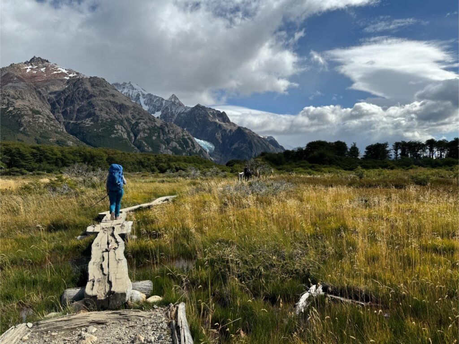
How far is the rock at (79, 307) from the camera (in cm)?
333.2
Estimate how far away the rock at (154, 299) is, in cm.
346.9
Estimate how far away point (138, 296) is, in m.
3.496
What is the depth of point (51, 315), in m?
3.100
